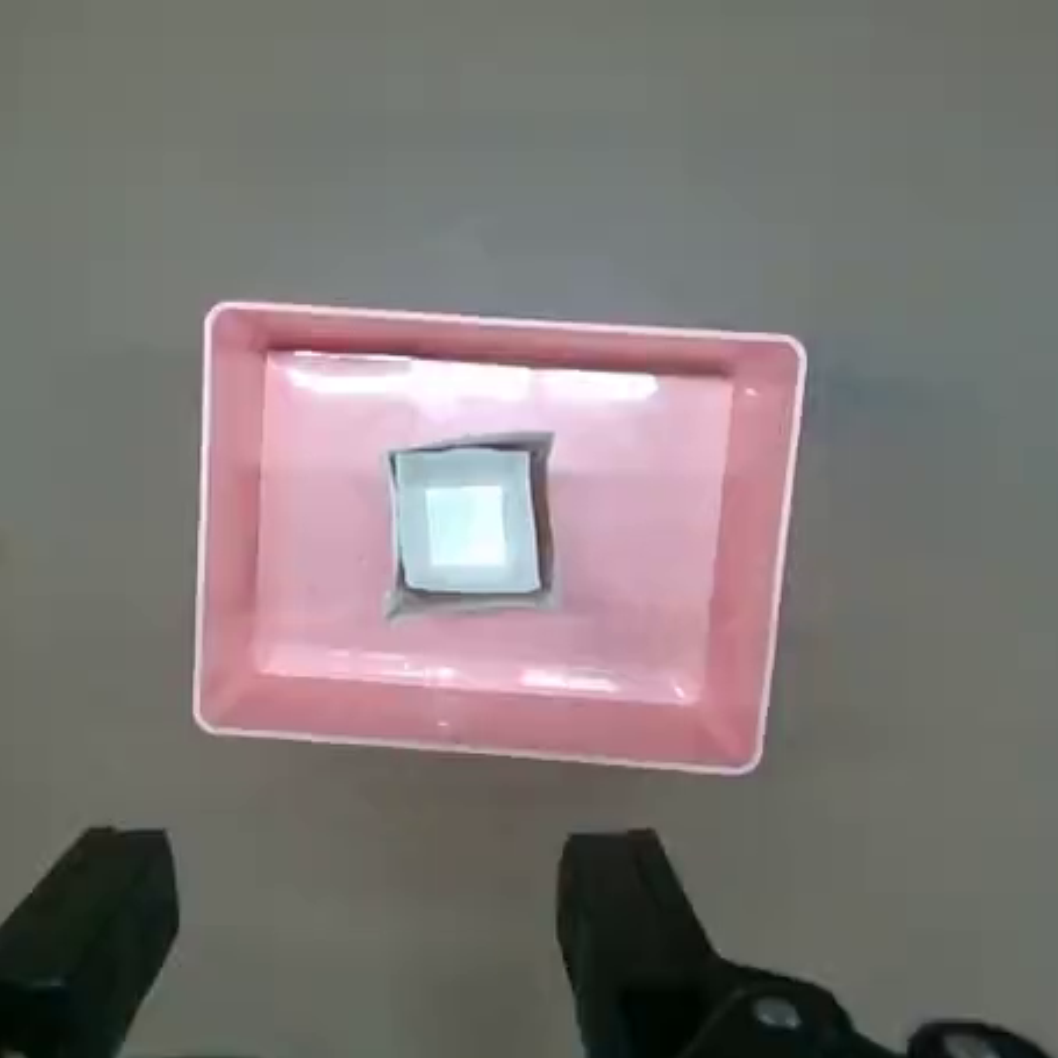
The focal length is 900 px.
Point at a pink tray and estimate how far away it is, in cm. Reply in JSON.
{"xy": [673, 424], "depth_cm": 57.2}
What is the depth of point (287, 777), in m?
0.618
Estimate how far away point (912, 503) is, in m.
0.572
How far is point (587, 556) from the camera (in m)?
0.586
